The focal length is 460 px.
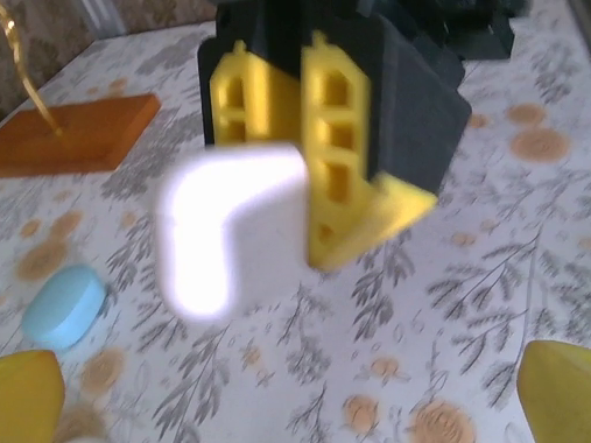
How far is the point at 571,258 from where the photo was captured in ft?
0.86

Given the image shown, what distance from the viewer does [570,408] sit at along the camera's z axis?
0.262 feet

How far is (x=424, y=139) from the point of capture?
0.12 metres

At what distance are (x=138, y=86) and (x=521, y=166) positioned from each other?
1.548ft

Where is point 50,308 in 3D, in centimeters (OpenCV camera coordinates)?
(-16.1, 5.7, 29.4)

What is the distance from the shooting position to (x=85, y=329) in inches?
11.87

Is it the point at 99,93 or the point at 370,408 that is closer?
the point at 370,408

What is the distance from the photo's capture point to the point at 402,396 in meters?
0.23

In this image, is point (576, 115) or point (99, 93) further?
point (99, 93)

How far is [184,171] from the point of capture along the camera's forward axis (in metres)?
0.10

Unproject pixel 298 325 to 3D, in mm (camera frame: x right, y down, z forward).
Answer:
(2, 62, 273)

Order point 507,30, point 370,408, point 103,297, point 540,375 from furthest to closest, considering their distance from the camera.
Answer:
point 103,297, point 370,408, point 507,30, point 540,375

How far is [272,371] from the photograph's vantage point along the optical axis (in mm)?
255

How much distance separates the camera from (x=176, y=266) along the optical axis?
0.334 feet

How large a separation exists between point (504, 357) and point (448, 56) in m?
0.16

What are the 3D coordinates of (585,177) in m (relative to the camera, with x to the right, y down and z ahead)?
(0.190, -0.029, 0.301)

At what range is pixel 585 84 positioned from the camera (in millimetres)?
369

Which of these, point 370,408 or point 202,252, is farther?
point 370,408

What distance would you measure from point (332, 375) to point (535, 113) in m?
0.26

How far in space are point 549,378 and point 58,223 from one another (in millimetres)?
415

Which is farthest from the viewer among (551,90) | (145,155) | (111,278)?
(145,155)

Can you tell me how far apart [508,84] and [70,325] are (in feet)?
1.29

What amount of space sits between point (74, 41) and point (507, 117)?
28.06 inches
